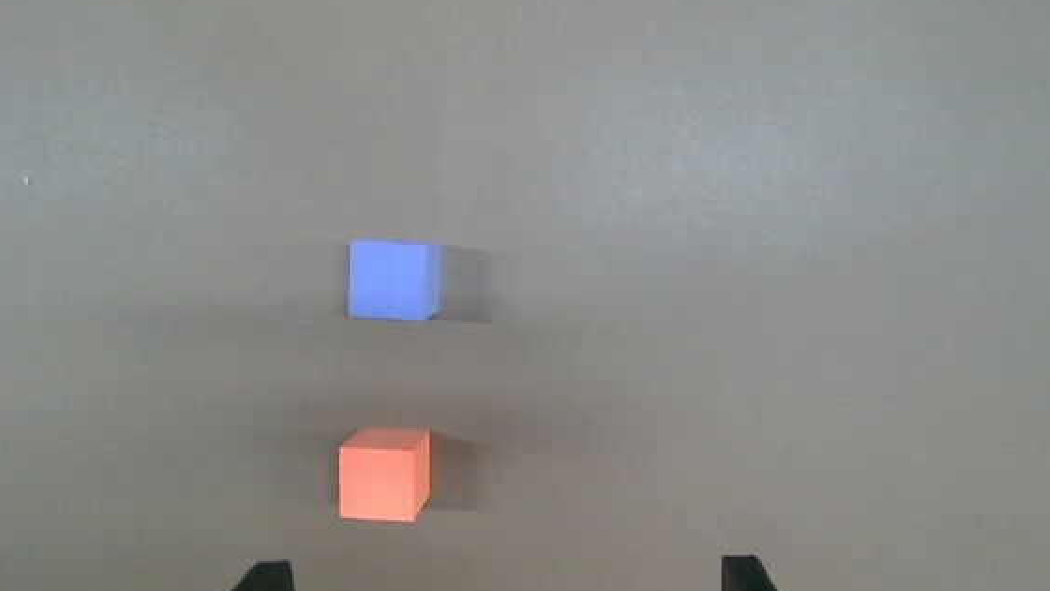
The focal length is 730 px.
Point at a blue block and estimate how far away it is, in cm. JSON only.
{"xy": [392, 275], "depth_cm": 56.5}
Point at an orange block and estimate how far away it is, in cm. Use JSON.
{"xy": [384, 462], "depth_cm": 58.6}
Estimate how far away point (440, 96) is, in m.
0.608
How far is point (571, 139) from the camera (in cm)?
60.5
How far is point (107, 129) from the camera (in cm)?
63.0
